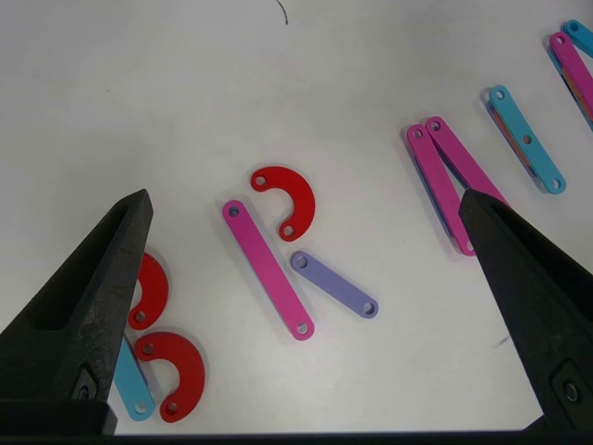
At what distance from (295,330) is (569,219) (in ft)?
0.952

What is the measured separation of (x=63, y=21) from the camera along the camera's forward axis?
34.6cm

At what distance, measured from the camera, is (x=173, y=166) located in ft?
1.128

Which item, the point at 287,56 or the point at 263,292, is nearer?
the point at 263,292

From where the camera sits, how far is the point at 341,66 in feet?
1.252

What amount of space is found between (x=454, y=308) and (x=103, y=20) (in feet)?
1.358

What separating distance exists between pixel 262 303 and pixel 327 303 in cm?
5.6

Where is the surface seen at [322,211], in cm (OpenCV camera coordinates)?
(2.3, -1.0, 36.0)

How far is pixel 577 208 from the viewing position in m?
0.402

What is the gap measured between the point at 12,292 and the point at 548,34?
0.566 metres

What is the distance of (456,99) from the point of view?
397 millimetres

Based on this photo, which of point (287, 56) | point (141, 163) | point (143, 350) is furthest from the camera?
point (287, 56)

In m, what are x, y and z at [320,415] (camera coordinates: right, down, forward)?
(0.020, 0.162, 0.337)

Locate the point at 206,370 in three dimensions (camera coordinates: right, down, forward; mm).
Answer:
(-75, 122, 326)

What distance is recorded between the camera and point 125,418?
12.19 inches

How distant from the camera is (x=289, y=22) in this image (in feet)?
1.244

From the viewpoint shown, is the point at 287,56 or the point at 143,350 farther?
the point at 287,56

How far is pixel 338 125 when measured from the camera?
373 millimetres

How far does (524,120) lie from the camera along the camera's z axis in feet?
1.287

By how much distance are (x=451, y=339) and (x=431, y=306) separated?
0.111ft

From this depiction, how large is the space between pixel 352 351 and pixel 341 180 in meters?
0.151

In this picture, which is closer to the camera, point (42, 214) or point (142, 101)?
point (42, 214)

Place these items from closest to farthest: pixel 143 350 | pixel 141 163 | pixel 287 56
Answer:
1. pixel 143 350
2. pixel 141 163
3. pixel 287 56
